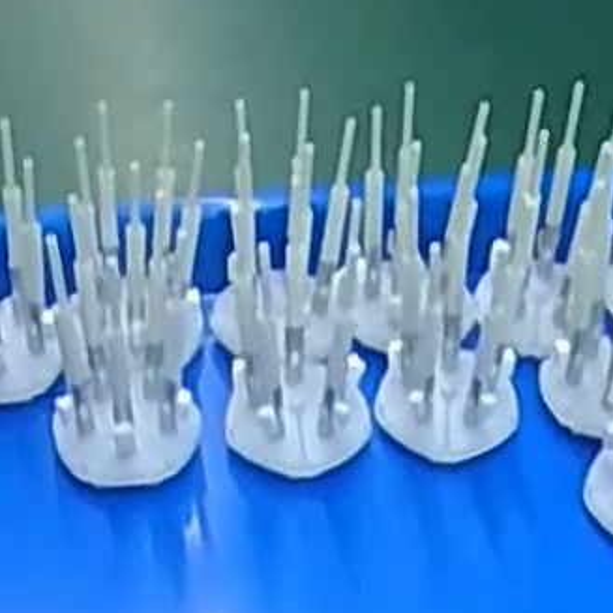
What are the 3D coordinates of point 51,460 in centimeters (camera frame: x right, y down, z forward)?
(-6.8, 4.1, 37.8)

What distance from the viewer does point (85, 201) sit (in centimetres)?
38.1

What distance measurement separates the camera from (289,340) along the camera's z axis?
0.390m

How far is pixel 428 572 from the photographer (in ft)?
1.212

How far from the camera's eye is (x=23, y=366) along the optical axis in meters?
0.398

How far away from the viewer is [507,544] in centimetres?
37.3

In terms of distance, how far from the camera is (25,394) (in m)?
0.399

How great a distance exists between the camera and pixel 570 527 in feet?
1.220

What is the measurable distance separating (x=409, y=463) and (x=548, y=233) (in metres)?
0.087

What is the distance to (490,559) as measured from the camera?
1.217ft

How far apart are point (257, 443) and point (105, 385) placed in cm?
4.4

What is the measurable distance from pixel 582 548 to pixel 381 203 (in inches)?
4.47

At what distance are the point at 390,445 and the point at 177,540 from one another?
64 mm

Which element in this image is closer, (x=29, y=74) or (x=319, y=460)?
(x=319, y=460)

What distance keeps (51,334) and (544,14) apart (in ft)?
1.596

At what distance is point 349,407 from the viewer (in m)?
0.376

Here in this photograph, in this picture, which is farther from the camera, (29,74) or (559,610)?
(29,74)

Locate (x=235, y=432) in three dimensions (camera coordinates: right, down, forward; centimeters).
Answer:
(-1.9, 3.4, 38.6)

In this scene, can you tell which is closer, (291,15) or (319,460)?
(319,460)

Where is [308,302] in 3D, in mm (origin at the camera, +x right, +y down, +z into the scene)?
(1, -1, 400)

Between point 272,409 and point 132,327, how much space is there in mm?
50
